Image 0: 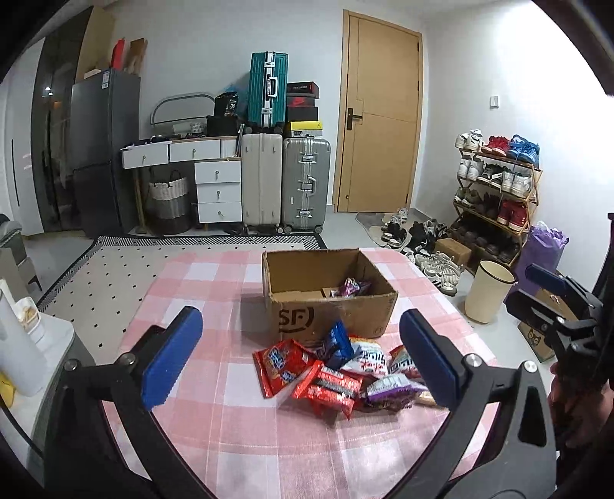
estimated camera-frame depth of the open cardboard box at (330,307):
35cm
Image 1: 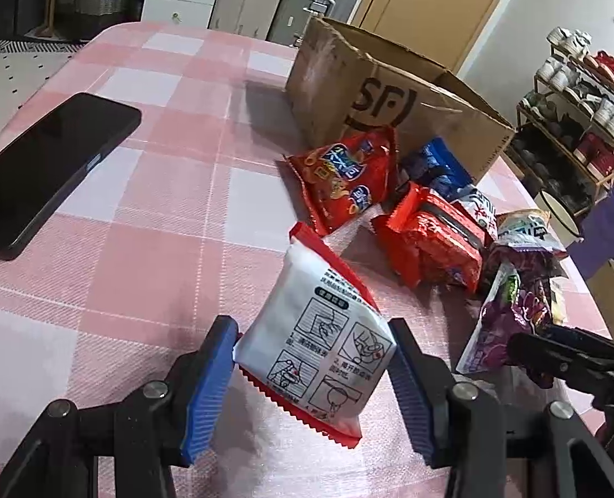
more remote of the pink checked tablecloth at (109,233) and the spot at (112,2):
The spot at (112,2)
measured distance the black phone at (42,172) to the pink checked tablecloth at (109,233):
7cm
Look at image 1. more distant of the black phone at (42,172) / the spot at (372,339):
The black phone at (42,172)
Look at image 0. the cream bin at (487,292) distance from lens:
91cm
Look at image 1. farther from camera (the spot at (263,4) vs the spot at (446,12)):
The spot at (446,12)
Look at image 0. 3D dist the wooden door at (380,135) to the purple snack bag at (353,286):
221cm
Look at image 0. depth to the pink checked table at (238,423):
24cm
